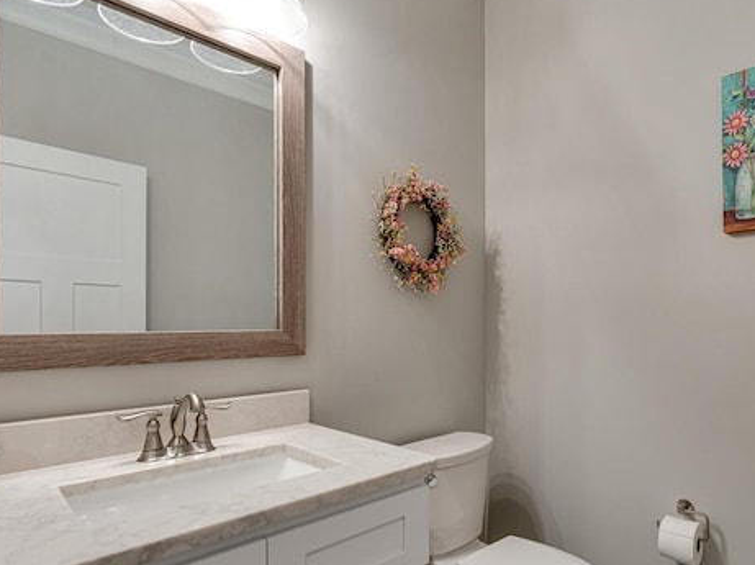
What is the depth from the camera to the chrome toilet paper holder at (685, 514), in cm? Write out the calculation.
Opposite edges: (657, 521), (709, 539)
Actual size across the view ≈ 17.5 cm
Size in the image = √((709 − 657)² + (539 − 521)²) = 55 px
Focal length ≈ 510 px
Distance = focal length × actual size / size in the image = 510 × 17.5 / 55 = 162.3 cm
